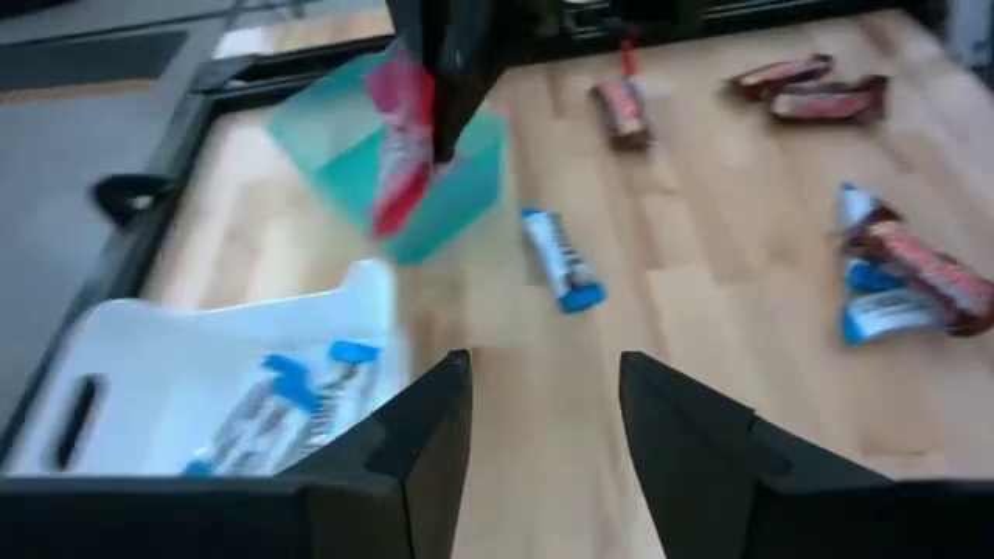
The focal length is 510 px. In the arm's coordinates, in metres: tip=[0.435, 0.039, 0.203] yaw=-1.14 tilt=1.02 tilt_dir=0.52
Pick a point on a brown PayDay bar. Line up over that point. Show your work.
Brown PayDay bar: pixel (830, 101)
Where the gripper would land: (576, 551)
Error right in the picture ≈ 0.240 m
Error up in the picture ≈ 0.319 m
Picture right, in the arm's axes = (cos(yaw), sin(yaw)) = (cos(-1.14), sin(-1.14)) = (0.418, -0.909)
Picture up, in the arm's axes = (-sin(yaw), cos(yaw)) = (0.909, 0.418)
Move = error right × picture right + error up × picture up = 0.240 × (0.418, -0.909) + 0.319 × (0.909, 0.418) = (0.390, -0.085) m
New position = tip + move = (0.435, 0.039) + (0.390, -0.085) = (0.825, -0.046) m
Length of the move = √(0.390² + (-0.085)²) = 0.399 m
Lined up before the move (within 0.02 m)? 0.399 ≥ 0.02, so no
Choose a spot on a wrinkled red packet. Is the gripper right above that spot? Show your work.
Wrinkled red packet: pixel (398, 83)
Where the gripper would land: (576, 551)
Error right in the picture ≈ -0.053 m
Error up in the picture ≈ 0.134 m
Picture right, in the arm's axes = (cos(yaw), sin(yaw)) = (cos(-1.14), sin(-1.14)) = (0.418, -0.909)
Picture up, in the arm's axes = (-sin(yaw), cos(yaw)) = (0.909, 0.418)
Move = error right × picture right + error up × picture up = -0.053 × (0.418, -0.909) + 0.134 × (0.909, 0.418) = (0.100, 0.104) m
New position = tip + move = (0.435, 0.039) + (0.100, 0.104) = (0.535, 0.143) m
Length of the move = √(0.100² + 0.104²) = 0.144 m
Lined up (within 0.02 m)? 0.144 ≥ 0.02, so no
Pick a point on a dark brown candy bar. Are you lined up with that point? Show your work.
Dark brown candy bar: pixel (757, 84)
Where the gripper would land: (576, 551)
Error right in the picture ≈ 0.193 m
Error up in the picture ≈ 0.358 m
Picture right, in the arm's axes = (cos(yaw), sin(yaw)) = (cos(-1.14), sin(-1.14)) = (0.418, -0.909)
Picture up, in the arm's axes = (-sin(yaw), cos(yaw)) = (0.909, 0.418)
Move = error right × picture right + error up × picture up = 0.193 × (0.418, -0.909) + 0.358 × (0.909, 0.418) = (0.406, -0.026) m
New position = tip + move = (0.435, 0.039) + (0.406, -0.026) = (0.841, 0.013) m
Length of the move = √(0.406² + (-0.026)²) = 0.407 m
Lined up (within 0.02 m)? 0.407 ≥ 0.02, so no
